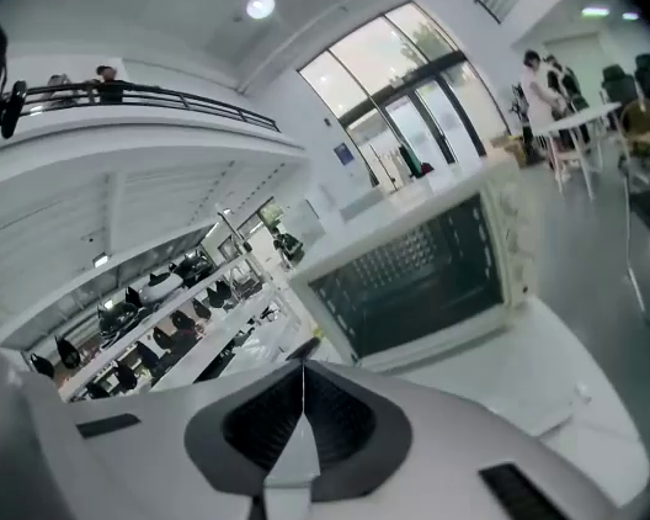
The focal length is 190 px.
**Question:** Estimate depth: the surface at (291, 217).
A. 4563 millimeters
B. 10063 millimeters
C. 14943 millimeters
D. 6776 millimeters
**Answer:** A

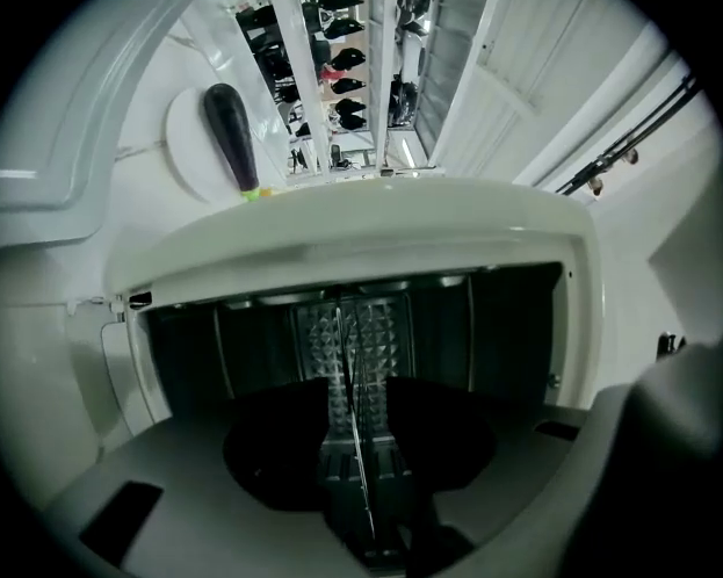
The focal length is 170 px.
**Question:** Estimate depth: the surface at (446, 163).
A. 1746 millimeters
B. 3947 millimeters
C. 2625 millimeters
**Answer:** C

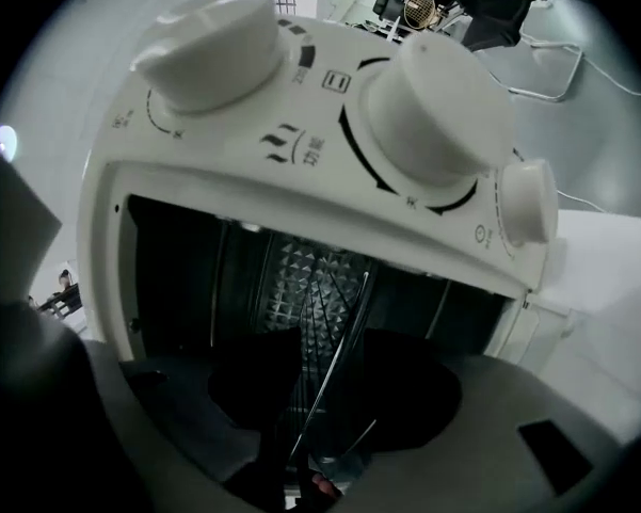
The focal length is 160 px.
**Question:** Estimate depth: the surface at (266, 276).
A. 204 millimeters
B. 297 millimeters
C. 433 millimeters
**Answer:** B

